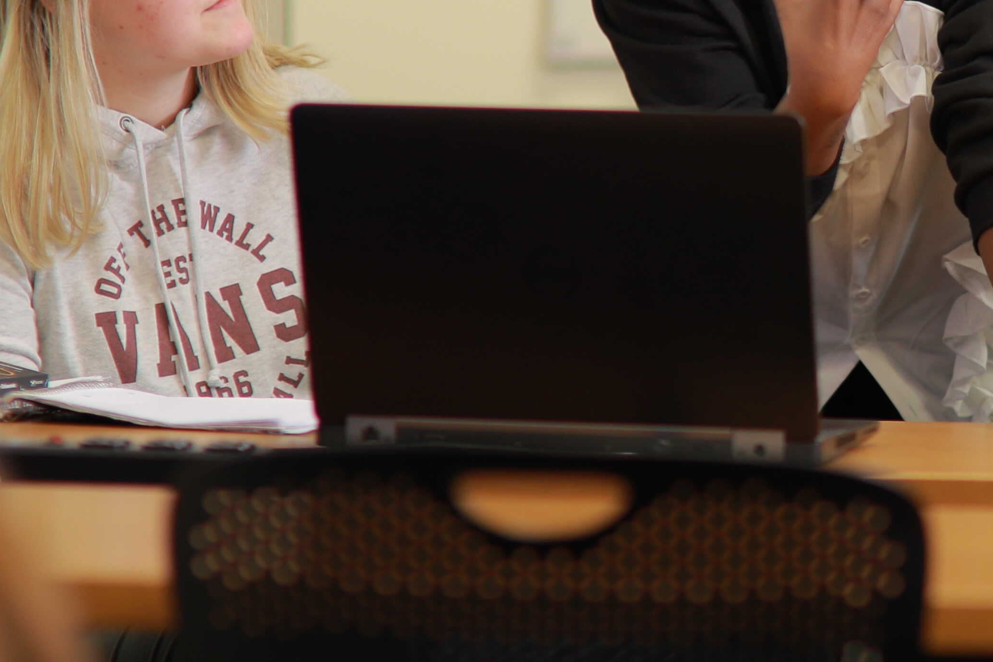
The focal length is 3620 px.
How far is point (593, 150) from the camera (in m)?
2.358
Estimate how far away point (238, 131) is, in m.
3.063
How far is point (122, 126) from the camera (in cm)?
299.5
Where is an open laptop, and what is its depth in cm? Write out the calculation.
Pixel: (559, 281)
Endpoints: (302, 244), (815, 322)
Span in pixels = √((815 - 302)² + (322 - 244)²) = 519 px
Physical span ≈ 34.2 cm
Depth = focal length · physical span / span in pixels = 3620 · 34.2 / 519 = 238.5 cm
